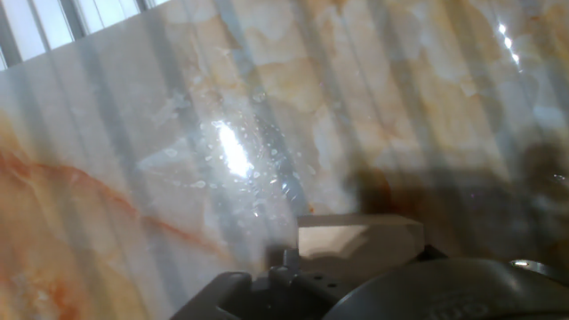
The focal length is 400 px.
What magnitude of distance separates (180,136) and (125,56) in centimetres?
6.0

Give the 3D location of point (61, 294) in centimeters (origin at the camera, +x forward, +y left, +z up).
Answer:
(25.1, 14.2, -8.3)

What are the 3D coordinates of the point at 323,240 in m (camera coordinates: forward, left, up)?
(0.177, -0.015, -0.035)

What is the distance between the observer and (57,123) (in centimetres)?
25.2

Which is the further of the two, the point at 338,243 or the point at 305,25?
the point at 305,25

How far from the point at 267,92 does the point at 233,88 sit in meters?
0.021

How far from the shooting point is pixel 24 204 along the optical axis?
25.2cm

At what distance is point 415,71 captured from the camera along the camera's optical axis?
253 mm

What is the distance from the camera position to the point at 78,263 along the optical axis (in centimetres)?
25.1

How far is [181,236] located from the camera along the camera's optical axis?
25.2 cm

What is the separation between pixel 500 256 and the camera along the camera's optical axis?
25.1cm

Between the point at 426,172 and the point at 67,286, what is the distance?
9.25 inches

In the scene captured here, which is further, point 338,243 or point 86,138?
point 86,138

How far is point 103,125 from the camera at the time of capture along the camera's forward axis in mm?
252

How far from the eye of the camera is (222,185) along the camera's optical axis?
0.253 metres

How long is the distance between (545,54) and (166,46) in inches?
9.35

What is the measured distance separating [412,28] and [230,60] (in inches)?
4.57

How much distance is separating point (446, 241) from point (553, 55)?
13.4 cm

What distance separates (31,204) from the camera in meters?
0.252

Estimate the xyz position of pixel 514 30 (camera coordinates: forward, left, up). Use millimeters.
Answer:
(253, -140, 82)
